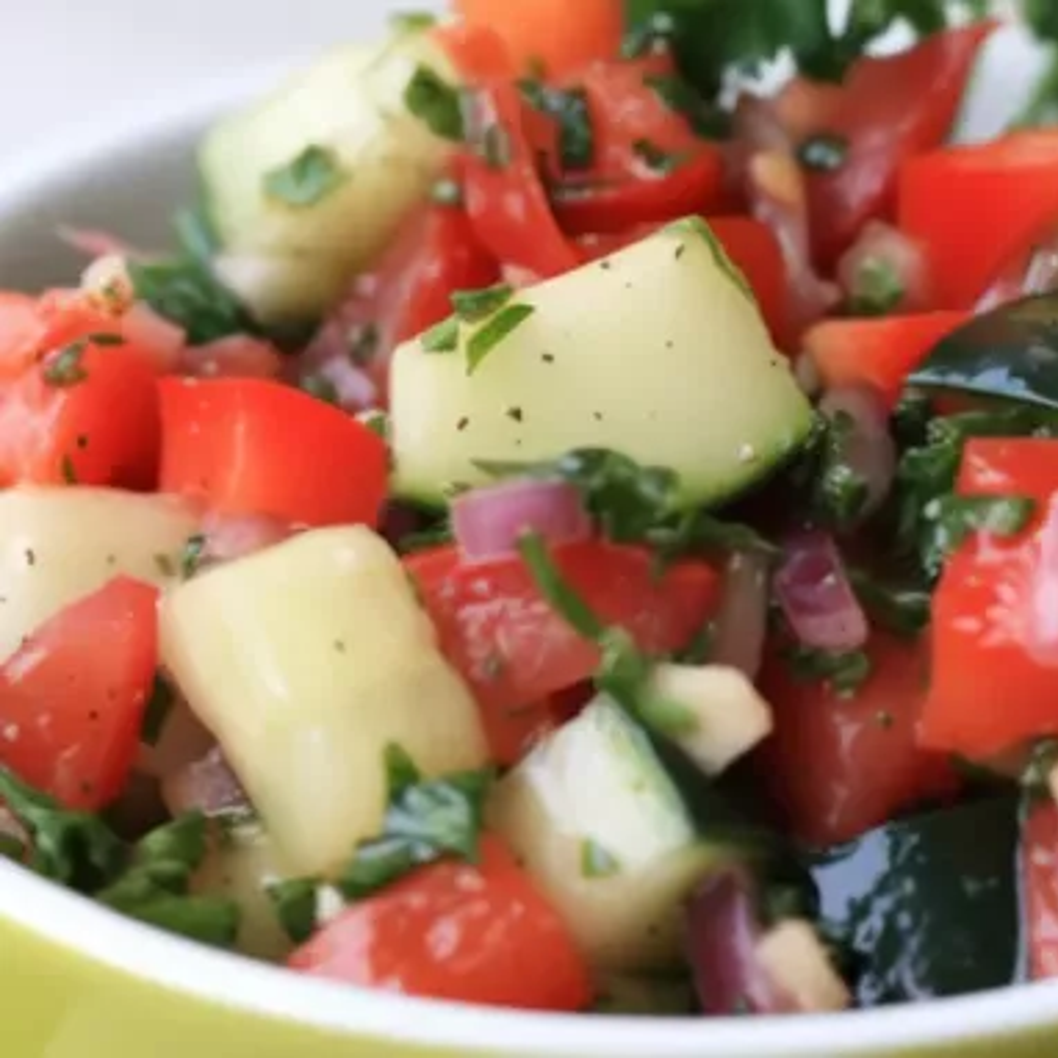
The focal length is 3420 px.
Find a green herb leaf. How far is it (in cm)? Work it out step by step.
Pixel: (419, 826)
Endpoints: (342, 893), (488, 771)
Size in pixels = sqrt((488 - 342)^2 + (893 - 771)^2) = 190 px
Actual size ≈ 1.0 cm
Depth = focal length * actual size / size in pixels = 3420 * 1.0 / 190 = 18.0 cm
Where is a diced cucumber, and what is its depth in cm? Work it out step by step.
Pixel: (607, 378)
Endpoints: (391, 411), (779, 355)
Size in pixels = sqrt((779 - 391)^2 + (411 - 355)^2) = 392 px
Actual size ≈ 2.3 cm
Depth = focal length * actual size / size in pixels = 3420 * 2.3 / 392 = 20.1 cm
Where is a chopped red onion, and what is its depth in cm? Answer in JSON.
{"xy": [729, 948], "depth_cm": 18.0}
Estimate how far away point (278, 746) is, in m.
0.184
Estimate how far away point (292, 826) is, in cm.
18.5
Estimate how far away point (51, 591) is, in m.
0.199
